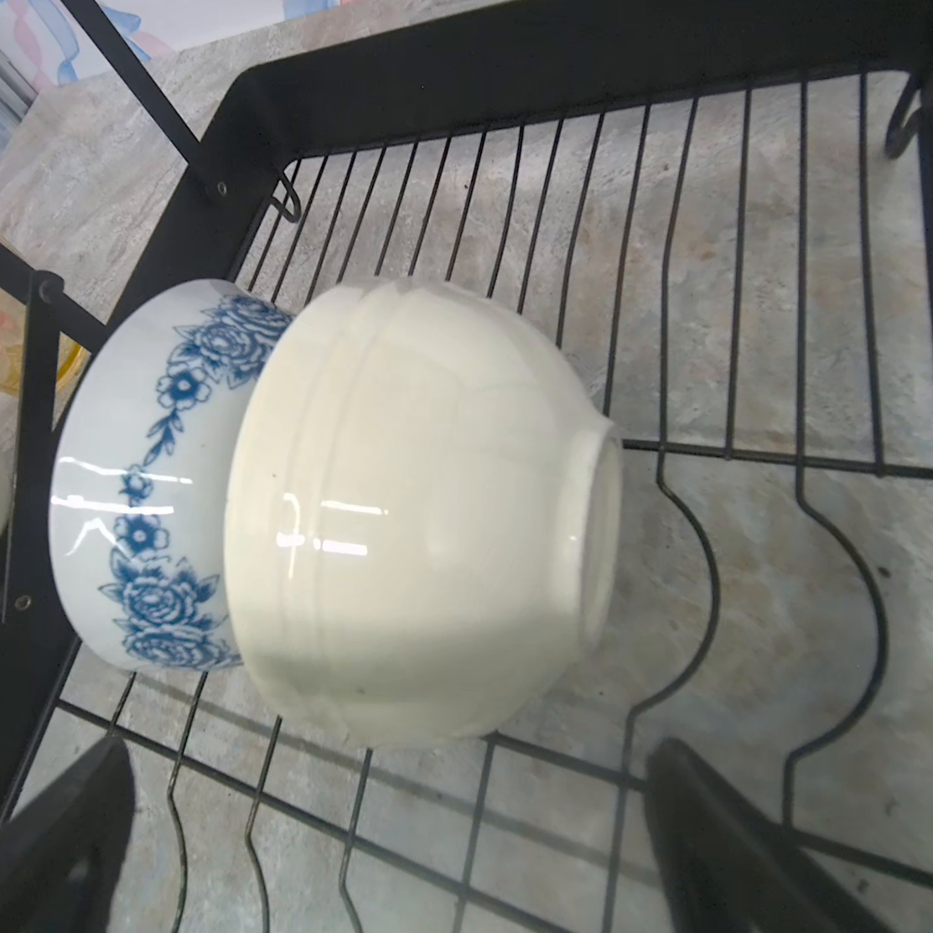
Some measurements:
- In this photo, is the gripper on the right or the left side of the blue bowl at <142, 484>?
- Right
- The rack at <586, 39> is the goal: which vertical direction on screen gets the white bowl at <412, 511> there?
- Up
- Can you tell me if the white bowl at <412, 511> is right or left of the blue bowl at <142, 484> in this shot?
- Right
